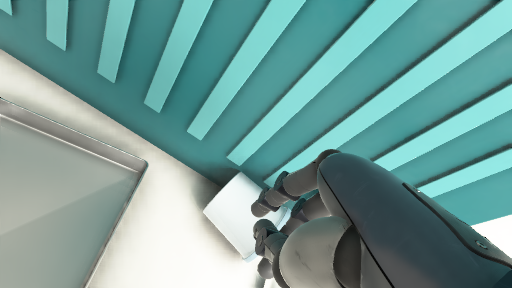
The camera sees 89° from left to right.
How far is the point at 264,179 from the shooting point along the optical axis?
465 millimetres

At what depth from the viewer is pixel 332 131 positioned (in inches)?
13.79

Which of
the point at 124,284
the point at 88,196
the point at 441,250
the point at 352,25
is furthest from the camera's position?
the point at 88,196

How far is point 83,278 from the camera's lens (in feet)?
1.088

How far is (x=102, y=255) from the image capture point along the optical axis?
0.324 meters

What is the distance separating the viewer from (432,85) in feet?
0.928

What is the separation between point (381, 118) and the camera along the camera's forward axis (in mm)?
325

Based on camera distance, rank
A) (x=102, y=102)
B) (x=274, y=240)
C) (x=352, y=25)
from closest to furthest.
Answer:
(x=274, y=240), (x=352, y=25), (x=102, y=102)

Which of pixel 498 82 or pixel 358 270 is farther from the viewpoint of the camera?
pixel 498 82

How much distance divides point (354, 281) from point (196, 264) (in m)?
0.383

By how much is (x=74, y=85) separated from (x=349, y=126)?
438 mm

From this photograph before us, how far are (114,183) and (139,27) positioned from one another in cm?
23.4

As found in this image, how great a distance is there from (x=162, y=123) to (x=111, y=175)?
0.370 ft

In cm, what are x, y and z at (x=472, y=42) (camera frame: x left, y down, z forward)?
(-19.9, -9.3, 24.3)

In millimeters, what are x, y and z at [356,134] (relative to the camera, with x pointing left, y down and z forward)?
(-131, -12, 343)

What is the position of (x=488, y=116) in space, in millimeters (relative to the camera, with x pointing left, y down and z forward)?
(-249, -29, 283)

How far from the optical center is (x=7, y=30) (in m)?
0.396

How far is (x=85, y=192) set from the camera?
383mm

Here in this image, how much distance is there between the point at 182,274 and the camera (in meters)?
0.398

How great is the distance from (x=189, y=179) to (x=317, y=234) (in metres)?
0.419

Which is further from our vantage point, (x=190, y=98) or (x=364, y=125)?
(x=190, y=98)

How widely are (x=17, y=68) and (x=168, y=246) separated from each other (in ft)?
1.232

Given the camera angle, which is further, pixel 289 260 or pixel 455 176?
pixel 455 176
